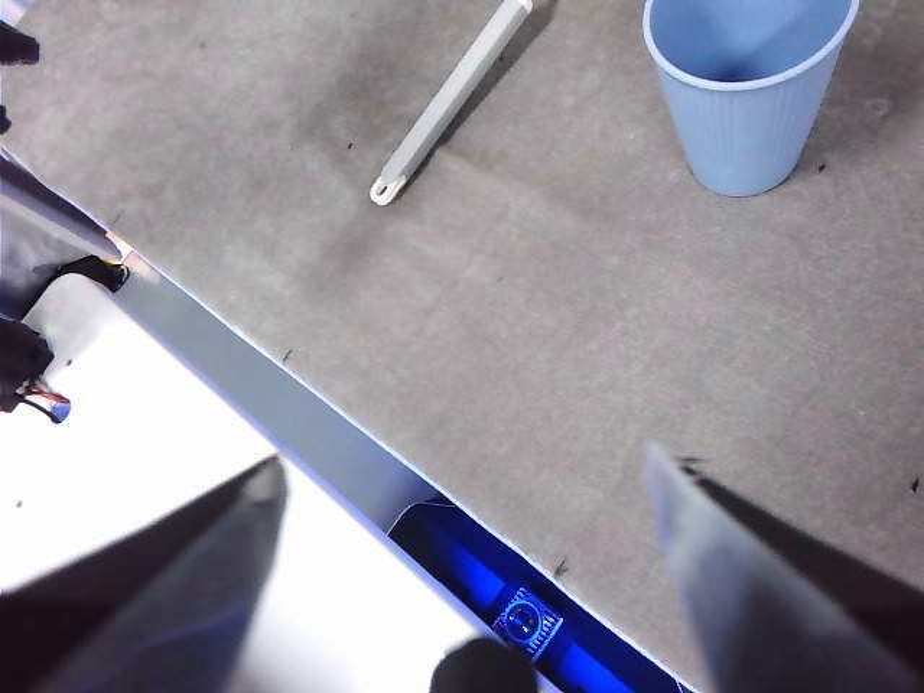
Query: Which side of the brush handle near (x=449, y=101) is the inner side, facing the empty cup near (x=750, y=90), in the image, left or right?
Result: right
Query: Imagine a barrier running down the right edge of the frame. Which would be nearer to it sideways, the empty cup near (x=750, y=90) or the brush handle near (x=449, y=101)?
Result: the empty cup
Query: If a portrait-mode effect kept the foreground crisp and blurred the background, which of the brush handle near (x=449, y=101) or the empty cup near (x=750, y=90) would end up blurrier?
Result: the brush handle
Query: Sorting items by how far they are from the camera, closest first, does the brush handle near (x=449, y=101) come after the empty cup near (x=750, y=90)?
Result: yes
